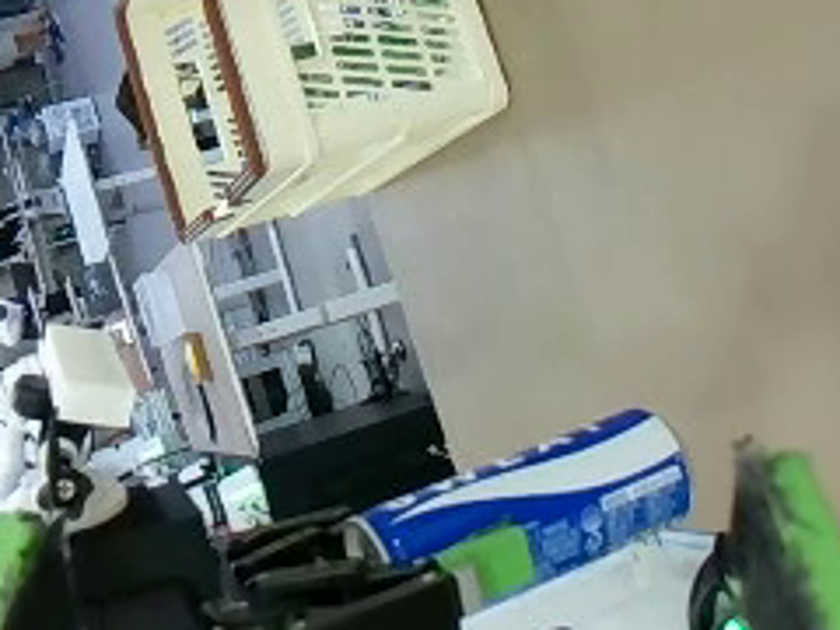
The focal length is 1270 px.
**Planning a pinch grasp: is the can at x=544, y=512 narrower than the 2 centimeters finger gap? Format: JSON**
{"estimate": false}

